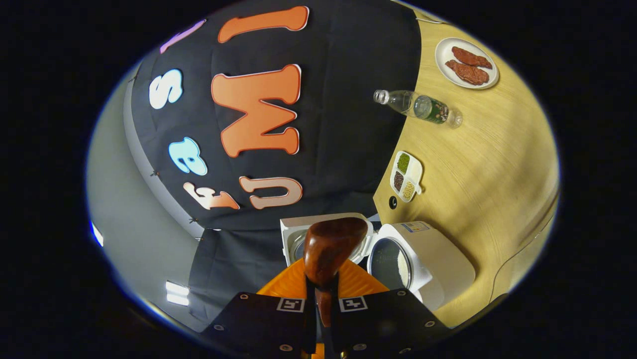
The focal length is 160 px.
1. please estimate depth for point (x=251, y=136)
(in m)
0.509
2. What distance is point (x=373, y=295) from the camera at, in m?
0.064
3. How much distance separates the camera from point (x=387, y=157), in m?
0.630
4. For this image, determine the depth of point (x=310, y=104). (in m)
0.443
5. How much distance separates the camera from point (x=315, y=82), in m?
0.384
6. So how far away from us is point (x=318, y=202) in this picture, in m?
0.835
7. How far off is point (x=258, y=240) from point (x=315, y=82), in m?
1.037
